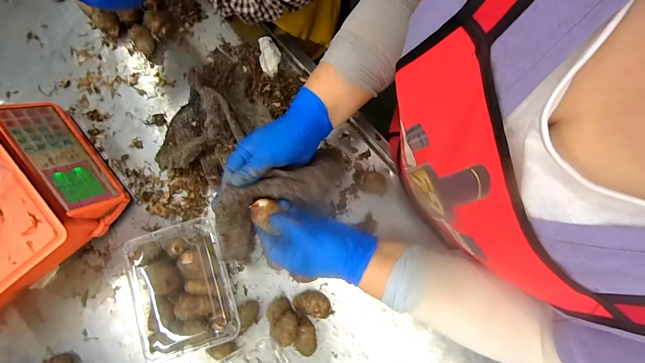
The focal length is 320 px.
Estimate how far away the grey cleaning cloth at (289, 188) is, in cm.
39.7
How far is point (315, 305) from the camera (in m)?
0.474
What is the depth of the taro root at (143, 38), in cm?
56.1
